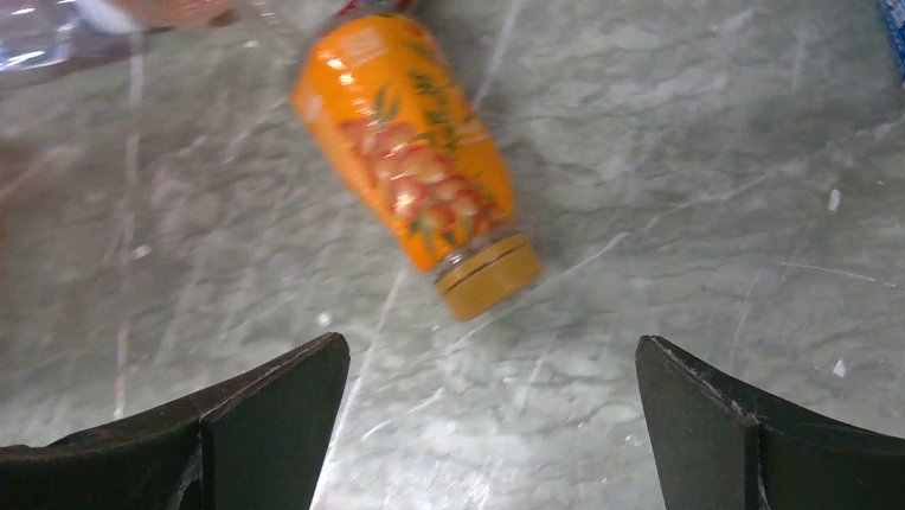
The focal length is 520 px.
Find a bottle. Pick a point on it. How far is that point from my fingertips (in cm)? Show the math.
Where the fingertips would meet: pixel (491, 347), depth: about 14.9 cm
Bottle: pixel (399, 133), depth: about 17.4 cm
Forward = object depth - fingertip depth = 17.4 - 14.9 = 2.5 cm
Right of the fingertips: about -3.2 cm
Down from the fingertips: about -6.9 cm
Distance = sqrt(forward^2 + right^2 + down^2) = sqrt(2.5^2 + (-3.2)^2 + (-6.9)^2) = 8.0 cm
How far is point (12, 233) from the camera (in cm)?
28.3
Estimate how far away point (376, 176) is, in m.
0.178
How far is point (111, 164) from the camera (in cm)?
27.2
